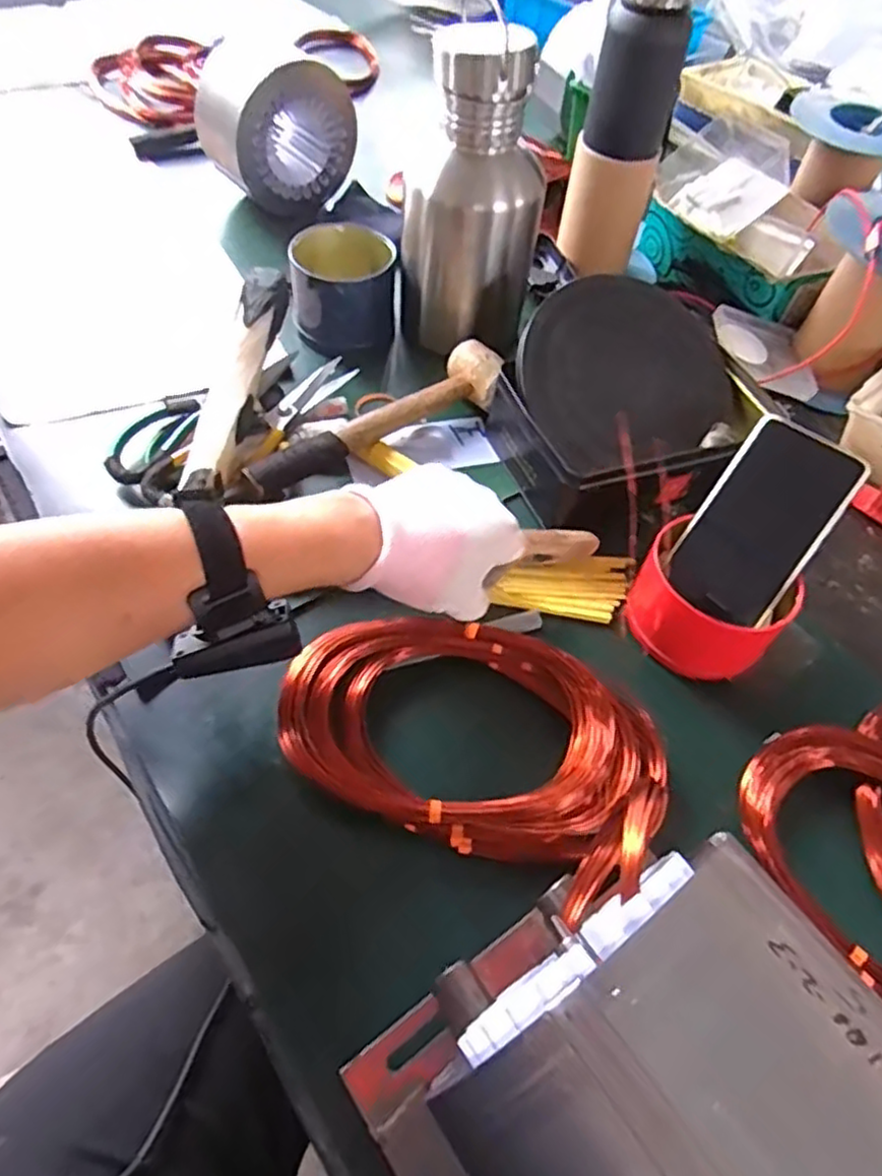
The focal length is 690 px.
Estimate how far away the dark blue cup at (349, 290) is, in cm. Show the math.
Edge pixels: (342, 222), (342, 356)
Actual size: about 13.2 cm
Size in the image = 356 - 222 = 134 px
Distance from the camera = focal length * actual size / size in the image = 690 * 13.2 / 134 = 68.0 cm
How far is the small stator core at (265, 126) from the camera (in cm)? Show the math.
Edge pixels: (275, 40), (275, 216)
Actual size: about 20.0 cm
Size in the image = 216 - 40 = 176 px
Distance from the camera = focal length * actual size / size in the image = 690 * 20.0 / 176 = 78.4 cm
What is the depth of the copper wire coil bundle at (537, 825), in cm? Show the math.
Edge pixels: (301, 651), (649, 851)
Actual size: about 25.2 cm
Size in the image = sqrt((649 - 301)^2 + (851 - 651)^2) = 401 px
Distance from the camera = focal length * actual size / size in the image = 690 * 25.2 / 401 = 43.4 cm
